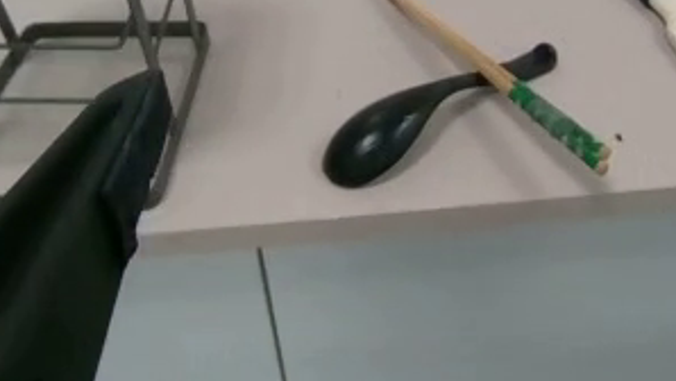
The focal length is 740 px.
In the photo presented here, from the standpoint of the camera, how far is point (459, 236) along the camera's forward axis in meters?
0.39

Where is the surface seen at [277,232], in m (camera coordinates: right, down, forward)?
(-0.028, 0.019, 0.367)

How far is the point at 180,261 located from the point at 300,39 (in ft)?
0.54

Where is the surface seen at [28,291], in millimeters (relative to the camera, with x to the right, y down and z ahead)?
(-34, 11, 86)

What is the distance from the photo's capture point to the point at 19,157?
16.11 inches

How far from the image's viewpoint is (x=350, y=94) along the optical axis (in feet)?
1.41

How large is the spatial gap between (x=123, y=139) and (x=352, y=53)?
14.10 inches

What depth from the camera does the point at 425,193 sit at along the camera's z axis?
36.9 centimetres

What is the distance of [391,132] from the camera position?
0.37m

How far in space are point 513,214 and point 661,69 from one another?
15.2 cm

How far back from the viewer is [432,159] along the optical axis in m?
0.39

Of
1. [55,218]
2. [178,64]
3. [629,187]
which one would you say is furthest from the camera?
[178,64]

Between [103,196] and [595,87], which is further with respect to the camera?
[595,87]

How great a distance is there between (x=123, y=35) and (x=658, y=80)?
1.049ft

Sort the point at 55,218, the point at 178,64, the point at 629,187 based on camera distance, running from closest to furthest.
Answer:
the point at 55,218 → the point at 629,187 → the point at 178,64

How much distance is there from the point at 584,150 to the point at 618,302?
0.16 m

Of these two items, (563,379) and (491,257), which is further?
(563,379)

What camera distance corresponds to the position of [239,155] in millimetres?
400

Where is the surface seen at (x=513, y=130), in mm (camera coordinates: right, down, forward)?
(98, -34, 398)

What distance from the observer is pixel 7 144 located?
0.42m

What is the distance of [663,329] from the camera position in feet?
1.57

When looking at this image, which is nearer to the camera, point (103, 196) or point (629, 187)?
point (103, 196)

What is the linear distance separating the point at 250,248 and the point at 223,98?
106mm
